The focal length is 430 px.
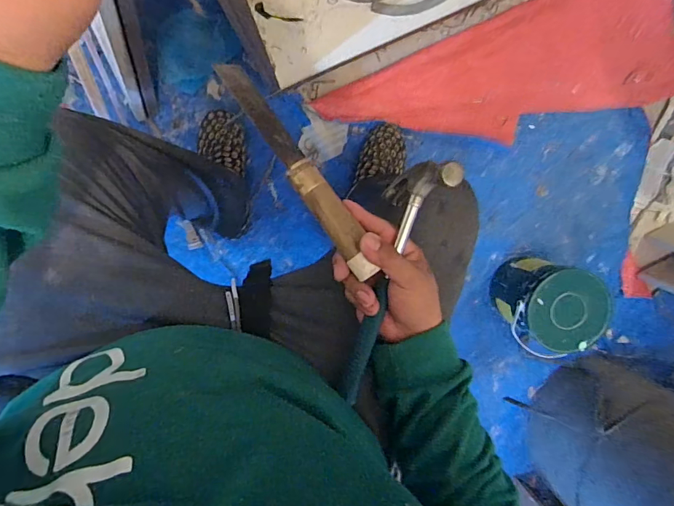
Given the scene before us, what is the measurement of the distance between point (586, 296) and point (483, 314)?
25.8 cm

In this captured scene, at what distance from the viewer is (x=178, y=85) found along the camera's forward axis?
941 millimetres

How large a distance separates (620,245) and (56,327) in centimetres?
109.2

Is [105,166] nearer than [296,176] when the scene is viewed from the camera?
No

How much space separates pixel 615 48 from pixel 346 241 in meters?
0.96

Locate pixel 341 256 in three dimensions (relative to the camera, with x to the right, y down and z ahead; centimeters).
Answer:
(0.5, 0.3, 40.8)

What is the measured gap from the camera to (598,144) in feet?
3.23

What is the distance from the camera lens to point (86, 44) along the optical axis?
73.7cm

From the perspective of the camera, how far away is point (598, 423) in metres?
0.83

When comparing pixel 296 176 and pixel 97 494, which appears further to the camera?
pixel 296 176

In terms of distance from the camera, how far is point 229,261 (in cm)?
100.0

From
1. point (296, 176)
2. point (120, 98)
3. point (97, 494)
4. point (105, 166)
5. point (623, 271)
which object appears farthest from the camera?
point (623, 271)

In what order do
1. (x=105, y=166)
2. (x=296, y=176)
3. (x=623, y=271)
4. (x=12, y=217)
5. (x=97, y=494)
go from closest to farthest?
(x=12, y=217)
(x=97, y=494)
(x=296, y=176)
(x=105, y=166)
(x=623, y=271)

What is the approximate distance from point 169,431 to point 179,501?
0.141ft

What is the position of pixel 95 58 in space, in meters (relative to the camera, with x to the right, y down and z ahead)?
(-0.421, -0.340, 0.764)

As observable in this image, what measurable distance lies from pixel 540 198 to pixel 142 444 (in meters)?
0.98

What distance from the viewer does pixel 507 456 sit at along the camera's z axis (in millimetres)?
1062

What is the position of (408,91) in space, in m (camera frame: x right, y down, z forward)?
(0.155, -0.349, 0.927)

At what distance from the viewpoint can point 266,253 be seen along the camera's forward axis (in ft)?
3.31

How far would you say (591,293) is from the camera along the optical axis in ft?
2.65

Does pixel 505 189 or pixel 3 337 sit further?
pixel 505 189

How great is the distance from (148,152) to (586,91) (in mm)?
943

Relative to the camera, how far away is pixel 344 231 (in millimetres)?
396
